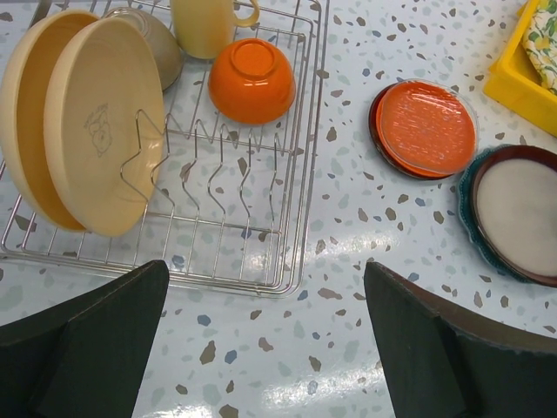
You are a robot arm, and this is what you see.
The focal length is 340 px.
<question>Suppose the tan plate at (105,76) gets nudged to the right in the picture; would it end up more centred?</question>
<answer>yes</answer>
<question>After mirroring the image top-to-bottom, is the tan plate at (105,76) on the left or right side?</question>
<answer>left</answer>
